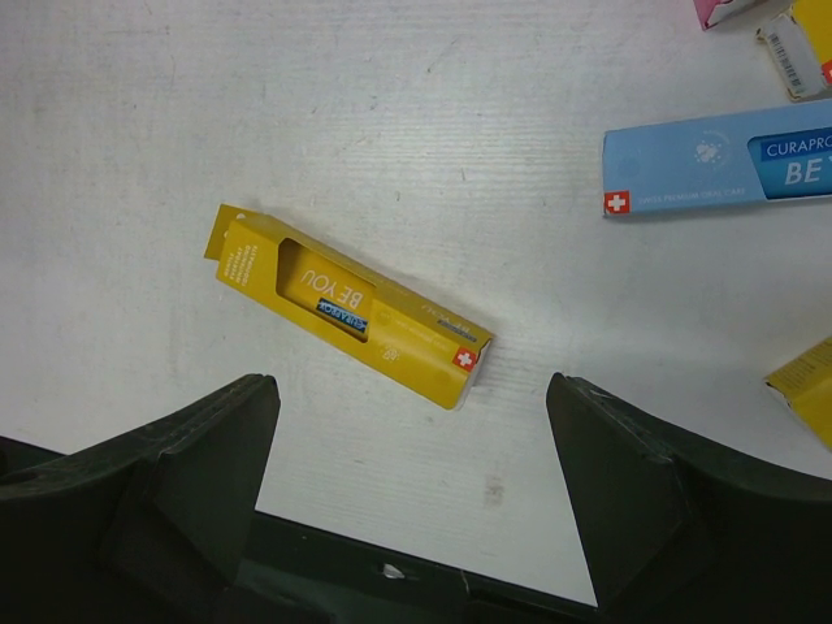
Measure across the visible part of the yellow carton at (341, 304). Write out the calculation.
Real span ≈ 4.7 cm
Edge pixels: (323, 339), (362, 265)
Apparent span = √((362 - 323)² + (339 - 265)²) = 84 px
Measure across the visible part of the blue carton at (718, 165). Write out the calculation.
Real span ≈ 3.6 cm
Edge pixels: (712, 117), (724, 206)
Apparent span = √((724 - 712)² + (206 - 117)²) = 90 px
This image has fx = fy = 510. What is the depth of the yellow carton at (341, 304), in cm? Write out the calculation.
Distance from the camera = focal length × real span / apparent span = 510 × 4.7 / 84 = 28.5 cm
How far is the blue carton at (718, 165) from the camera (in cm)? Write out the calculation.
Distance from the camera = focal length × real span / apparent span = 510 × 3.6 / 90 = 20.4 cm
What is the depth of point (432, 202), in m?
0.284
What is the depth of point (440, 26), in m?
0.267
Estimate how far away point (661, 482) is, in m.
0.082
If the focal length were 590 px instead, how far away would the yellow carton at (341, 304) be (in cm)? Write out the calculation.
Distance from the camera = focal length × real span / apparent span = 590 × 4.7 / 84 = 33.0 cm
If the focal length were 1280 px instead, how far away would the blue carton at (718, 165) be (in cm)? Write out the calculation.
Distance from the camera = focal length × real span / apparent span = 1280 × 3.6 / 90 = 51.2 cm
